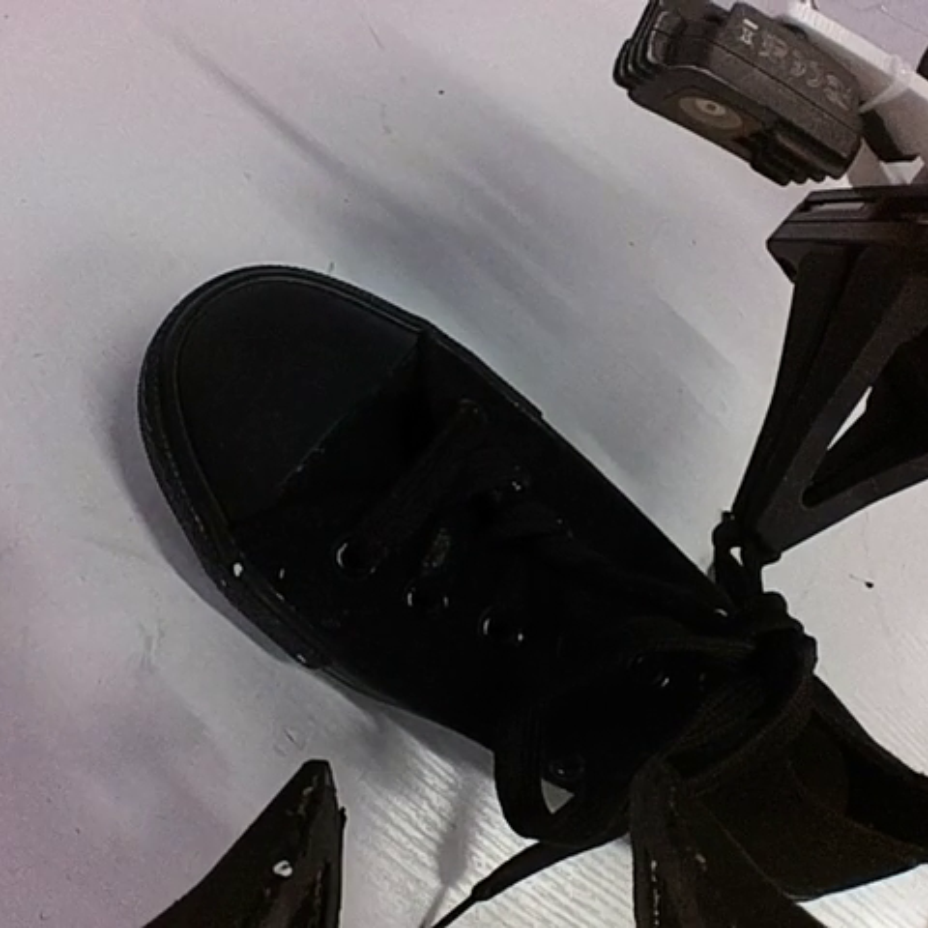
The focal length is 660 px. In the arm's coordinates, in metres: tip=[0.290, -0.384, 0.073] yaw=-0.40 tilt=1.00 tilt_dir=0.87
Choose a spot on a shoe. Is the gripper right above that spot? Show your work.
Shoe: pixel (397, 524)
Where the gripper would land: (381, 779)
Error right in the picture ~ -0.012 m (measured parallel to the ground, though from here the point appears right of the landing spot)
Error up in the picture ~ 0.050 m
Picture right, in the arm's axes = (cos(yaw), sin(yaw)) = (cos(-0.40), sin(-0.40)) = (0.921, -0.389)
Picture up, in the arm's axes = (-sin(yaw), cos(yaw)) = (0.389, 0.921)
Move = error right * picture right + error up * picture up = -0.012 * (0.921, -0.389) + 0.050 * (0.389, 0.921) = (0.008, 0.051) m
New position = tip + move = (0.290, -0.384) + (0.008, 0.051) = (0.298, -0.333) m
Length of the move = sqrt(0.008**2 + 0.051**2) = 0.052 m
Lined up (within 0.02 m)? 0.052 >= 0.02, so no
